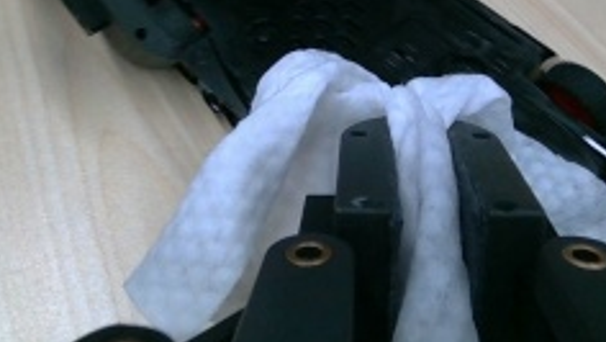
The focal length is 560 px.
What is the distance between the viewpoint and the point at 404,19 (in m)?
0.141

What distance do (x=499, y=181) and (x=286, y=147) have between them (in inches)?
1.20

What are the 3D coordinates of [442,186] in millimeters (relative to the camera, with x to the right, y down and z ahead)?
(22, 2, 86)

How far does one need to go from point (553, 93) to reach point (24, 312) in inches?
5.07

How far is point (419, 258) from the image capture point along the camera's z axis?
0.079 metres

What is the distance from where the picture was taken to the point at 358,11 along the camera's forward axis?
0.474 ft

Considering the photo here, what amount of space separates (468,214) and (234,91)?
0.080 m

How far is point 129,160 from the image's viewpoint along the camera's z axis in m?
0.157

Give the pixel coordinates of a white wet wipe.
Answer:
(252, 201)

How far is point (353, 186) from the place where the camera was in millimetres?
75

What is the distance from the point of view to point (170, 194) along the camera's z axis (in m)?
0.152

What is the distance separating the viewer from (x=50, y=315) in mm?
136

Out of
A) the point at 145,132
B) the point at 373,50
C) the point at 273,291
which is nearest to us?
the point at 273,291

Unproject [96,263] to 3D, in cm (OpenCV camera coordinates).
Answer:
(-4.9, 2.2, 14.2)

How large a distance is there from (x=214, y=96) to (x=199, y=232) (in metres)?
0.075

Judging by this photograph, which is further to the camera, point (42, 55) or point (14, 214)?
point (42, 55)

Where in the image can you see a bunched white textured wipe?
(329,163)

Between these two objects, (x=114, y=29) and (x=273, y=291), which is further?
(x=114, y=29)

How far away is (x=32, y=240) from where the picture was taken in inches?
5.69
